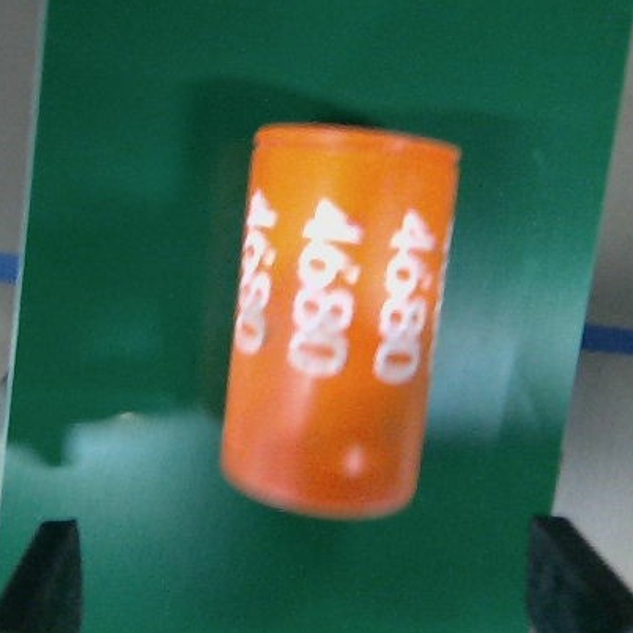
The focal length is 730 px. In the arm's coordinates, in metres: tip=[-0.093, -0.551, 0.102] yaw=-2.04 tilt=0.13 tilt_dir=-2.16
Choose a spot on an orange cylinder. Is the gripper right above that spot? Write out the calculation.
Orange cylinder: at (351, 203)
Where the gripper would land: (282, 473)
Offset right in the image ≈ 0.009 m
Offset up in the image ≈ 0.072 m
Image right, in the arm's axes = (cos(yaw), sin(yaw)) = (cos(-2.04), sin(-2.04)) = (-0.452, -0.892)
Image up, in the arm's axes = (-sin(yaw), cos(yaw)) = (0.892, -0.452)
Move = offset right · image right + offset up · image up = 0.009 · (-0.452, -0.892) + 0.072 · (0.892, -0.452) = (0.060, -0.041) m
New position = tip + move = (-0.093, -0.551) + (0.060, -0.041) = (-0.033, -0.592) m
Distance to move = √(0.060² + (-0.041)²) = 0.073 m
Lined up (within 0.02 m)? 0.073 ≥ 0.02, so no
